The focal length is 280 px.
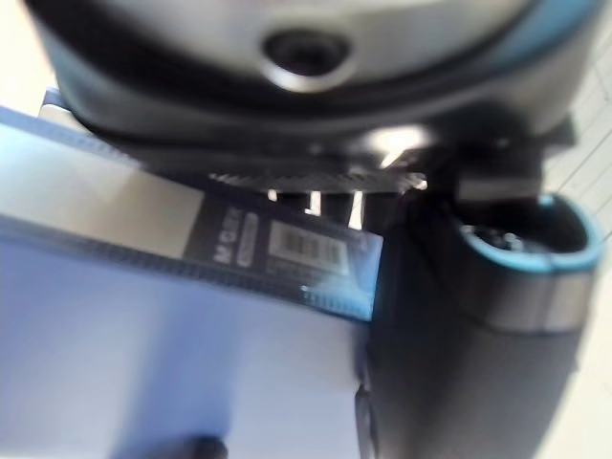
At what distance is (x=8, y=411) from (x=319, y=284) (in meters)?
0.096

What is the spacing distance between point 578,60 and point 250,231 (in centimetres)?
7.3

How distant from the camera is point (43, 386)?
2.95 inches

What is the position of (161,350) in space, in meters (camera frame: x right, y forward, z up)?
(-0.040, 0.072, -0.026)

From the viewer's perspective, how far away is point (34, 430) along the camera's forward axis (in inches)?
3.34

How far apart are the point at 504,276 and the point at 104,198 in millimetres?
86

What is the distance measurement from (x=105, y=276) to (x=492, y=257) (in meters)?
0.076

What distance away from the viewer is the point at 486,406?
55 mm

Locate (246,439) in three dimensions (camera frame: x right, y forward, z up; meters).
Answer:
(-0.024, 0.095, -0.064)

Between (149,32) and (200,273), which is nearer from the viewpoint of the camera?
(149,32)

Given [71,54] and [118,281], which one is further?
[118,281]

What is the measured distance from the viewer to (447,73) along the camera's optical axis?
4.5 cm

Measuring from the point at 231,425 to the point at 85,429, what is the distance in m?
0.044

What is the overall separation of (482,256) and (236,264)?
2.08 inches

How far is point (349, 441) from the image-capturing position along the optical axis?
0.097 metres

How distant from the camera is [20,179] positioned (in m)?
0.064

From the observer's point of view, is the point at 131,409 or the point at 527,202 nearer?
the point at 527,202

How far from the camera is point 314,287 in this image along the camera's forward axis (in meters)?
0.075

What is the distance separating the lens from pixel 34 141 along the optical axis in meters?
0.071

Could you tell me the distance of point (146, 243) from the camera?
65 mm

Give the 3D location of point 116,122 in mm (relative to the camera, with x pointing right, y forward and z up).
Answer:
(-37, 52, 23)
